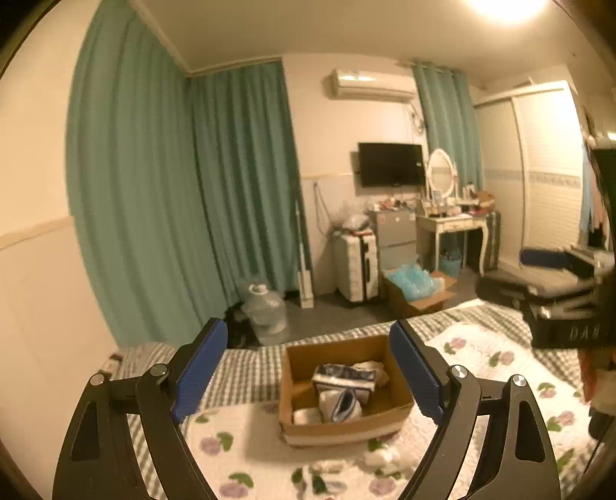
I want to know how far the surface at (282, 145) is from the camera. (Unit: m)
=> 2.01 m
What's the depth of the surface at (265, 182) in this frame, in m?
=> 2.07 m
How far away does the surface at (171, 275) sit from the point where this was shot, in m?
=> 1.21 m
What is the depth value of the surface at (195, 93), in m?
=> 1.69 m
